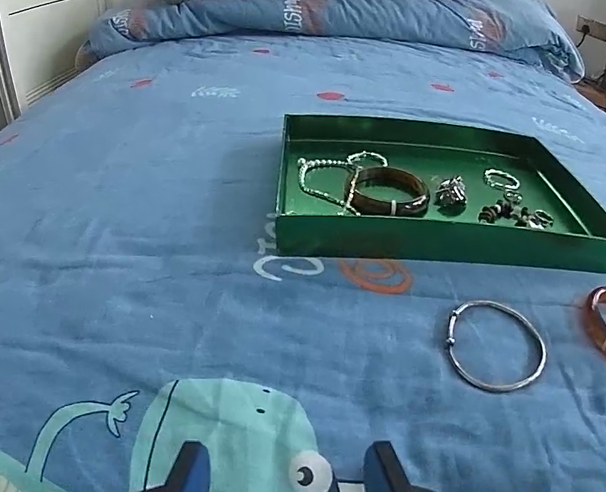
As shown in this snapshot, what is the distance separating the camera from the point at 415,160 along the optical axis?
45.1 centimetres

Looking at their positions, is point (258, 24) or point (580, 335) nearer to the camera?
point (580, 335)

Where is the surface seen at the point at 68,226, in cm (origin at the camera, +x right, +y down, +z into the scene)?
(-21.3, -2.7, 36.0)

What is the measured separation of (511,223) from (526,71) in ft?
3.23

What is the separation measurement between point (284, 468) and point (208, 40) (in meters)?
1.21

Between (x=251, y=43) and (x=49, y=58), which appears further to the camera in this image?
(x=49, y=58)

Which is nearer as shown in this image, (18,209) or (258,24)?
(18,209)

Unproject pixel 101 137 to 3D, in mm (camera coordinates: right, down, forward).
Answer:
(-268, -158, 542)

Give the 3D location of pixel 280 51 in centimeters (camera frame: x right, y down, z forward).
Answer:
(-4.8, -46.8, 97.2)

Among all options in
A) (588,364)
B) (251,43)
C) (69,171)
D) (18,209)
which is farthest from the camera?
(251,43)

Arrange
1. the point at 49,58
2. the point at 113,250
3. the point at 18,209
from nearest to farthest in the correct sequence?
the point at 113,250 → the point at 18,209 → the point at 49,58

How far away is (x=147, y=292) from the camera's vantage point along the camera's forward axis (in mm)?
284

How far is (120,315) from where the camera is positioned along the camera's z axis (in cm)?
26.7

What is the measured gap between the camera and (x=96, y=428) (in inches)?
7.98

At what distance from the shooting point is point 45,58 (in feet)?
4.16

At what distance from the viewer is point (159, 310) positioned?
0.888 ft

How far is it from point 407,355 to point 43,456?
217mm

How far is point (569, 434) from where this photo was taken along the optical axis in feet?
0.64

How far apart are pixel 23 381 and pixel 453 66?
1.02m

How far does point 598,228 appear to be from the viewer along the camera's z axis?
1.126 feet

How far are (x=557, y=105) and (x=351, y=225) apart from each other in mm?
784

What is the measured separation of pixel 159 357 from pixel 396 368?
13.8cm

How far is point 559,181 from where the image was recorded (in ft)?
1.36
